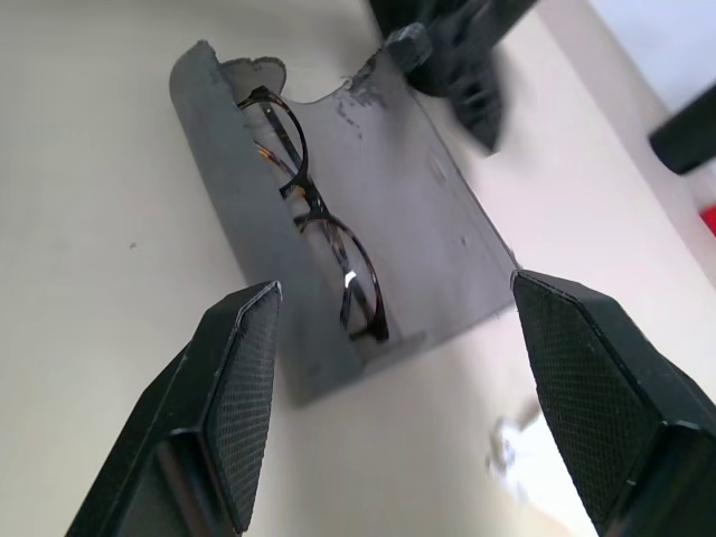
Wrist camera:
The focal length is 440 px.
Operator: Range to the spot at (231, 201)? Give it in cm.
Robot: I'd estimate 17.8 centimetres.
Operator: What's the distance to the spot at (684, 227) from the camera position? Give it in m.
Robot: That's 0.427 metres.
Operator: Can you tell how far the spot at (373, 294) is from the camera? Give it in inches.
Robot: Somewhere near 8.2 inches.
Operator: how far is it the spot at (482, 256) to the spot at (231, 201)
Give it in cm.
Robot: About 14.8 centimetres.
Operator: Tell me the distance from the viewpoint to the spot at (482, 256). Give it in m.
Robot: Its depth is about 0.255 metres.
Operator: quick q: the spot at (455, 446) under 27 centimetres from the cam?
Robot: Yep
